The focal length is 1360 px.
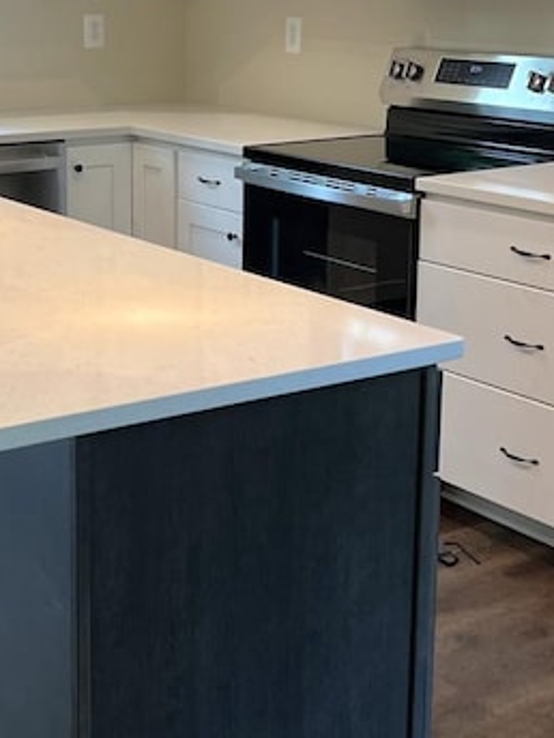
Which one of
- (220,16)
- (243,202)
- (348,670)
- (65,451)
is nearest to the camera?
(65,451)

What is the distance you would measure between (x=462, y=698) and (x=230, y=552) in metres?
1.09

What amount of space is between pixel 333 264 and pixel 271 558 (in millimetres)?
1921

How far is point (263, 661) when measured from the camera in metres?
1.93

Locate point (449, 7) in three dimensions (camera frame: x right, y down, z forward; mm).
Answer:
(514, -1079, 4053)

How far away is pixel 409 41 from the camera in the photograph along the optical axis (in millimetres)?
4216

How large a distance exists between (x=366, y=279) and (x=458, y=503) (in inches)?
25.3

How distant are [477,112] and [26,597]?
2514mm

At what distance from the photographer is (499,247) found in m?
3.23

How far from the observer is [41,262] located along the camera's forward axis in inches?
94.9

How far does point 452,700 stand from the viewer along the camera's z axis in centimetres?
277

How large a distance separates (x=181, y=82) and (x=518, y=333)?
96.3 inches

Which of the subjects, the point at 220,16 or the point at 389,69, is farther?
the point at 220,16

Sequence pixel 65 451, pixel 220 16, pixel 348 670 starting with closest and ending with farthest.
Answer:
pixel 65 451, pixel 348 670, pixel 220 16

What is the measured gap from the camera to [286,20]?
185 inches

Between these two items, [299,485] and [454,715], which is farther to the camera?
[454,715]

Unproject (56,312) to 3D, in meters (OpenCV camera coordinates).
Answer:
(-0.34, -0.09, 2.06)

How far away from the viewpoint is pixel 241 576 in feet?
6.14

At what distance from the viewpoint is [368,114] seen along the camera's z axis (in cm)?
442

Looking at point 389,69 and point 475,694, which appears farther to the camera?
point 389,69

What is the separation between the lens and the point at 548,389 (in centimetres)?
321

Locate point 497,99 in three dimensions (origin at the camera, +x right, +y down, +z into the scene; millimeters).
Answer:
(613, -756, 3842)

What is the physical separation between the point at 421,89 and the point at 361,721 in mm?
2450
